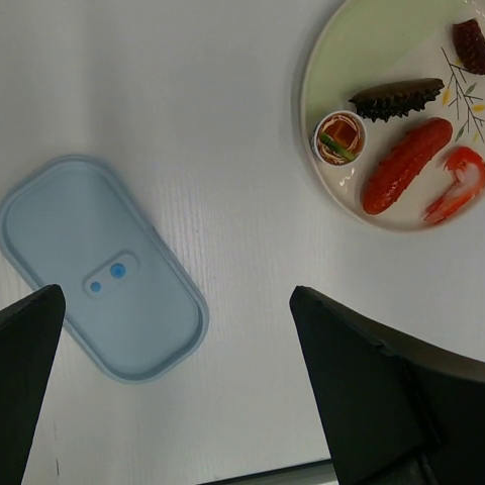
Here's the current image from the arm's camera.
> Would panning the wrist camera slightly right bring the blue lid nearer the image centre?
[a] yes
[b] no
[b] no
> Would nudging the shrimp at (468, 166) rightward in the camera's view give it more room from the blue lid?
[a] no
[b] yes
[b] yes
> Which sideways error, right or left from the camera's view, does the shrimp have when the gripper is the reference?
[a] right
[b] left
[a] right
